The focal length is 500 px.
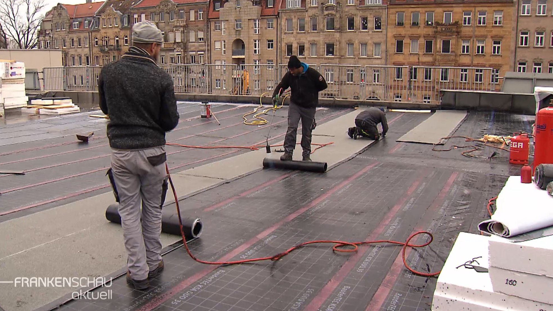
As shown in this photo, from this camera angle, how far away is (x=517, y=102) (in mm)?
14816

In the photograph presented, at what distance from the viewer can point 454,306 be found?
3165 mm

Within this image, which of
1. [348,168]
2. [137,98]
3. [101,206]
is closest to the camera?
[137,98]

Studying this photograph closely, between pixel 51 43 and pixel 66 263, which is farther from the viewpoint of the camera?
pixel 51 43

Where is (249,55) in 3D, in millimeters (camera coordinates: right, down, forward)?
(-3115, -11622, 58405)

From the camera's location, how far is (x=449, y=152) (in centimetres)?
959

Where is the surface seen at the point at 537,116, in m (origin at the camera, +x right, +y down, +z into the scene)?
(3.95, -0.58, 7.64)

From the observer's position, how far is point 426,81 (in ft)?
63.0

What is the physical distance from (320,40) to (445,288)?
52.9 meters

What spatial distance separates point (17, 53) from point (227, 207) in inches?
985

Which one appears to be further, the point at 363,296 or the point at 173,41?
the point at 173,41

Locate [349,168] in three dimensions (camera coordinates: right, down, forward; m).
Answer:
(1.21, 0.21, 8.32)

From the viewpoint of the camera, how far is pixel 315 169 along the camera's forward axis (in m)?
7.94

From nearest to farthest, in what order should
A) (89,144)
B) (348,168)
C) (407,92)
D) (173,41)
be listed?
(348,168) → (89,144) → (407,92) → (173,41)

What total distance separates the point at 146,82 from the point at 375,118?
301 inches

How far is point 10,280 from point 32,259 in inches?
16.2

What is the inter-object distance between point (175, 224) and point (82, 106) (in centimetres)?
1534

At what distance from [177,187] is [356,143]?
4577 millimetres

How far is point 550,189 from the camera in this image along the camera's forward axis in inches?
136

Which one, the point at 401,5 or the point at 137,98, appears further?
the point at 401,5

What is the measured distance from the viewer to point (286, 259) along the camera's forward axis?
4.59 meters

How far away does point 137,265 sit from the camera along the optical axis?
3968 mm

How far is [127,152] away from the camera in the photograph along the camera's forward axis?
12.7 ft
